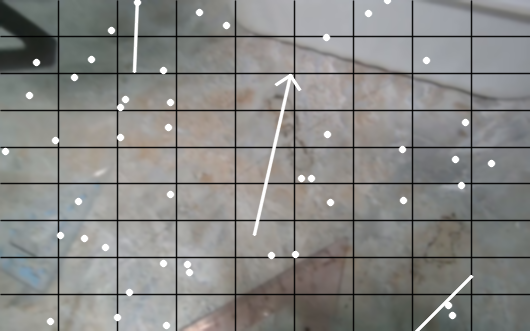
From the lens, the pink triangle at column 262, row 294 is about 6.0 inches away.
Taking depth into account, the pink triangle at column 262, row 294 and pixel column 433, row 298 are 3.3 inches apart.
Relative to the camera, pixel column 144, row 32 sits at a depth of 9.3 inches.
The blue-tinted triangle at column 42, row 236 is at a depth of 6.8 inches.
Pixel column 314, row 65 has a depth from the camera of 8.3 inches.
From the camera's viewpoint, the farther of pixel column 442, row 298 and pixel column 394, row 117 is pixel column 394, row 117.
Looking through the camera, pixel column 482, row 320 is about 5.7 inches away.
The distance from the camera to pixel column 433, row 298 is 5.9 inches.
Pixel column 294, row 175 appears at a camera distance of 7.0 inches.
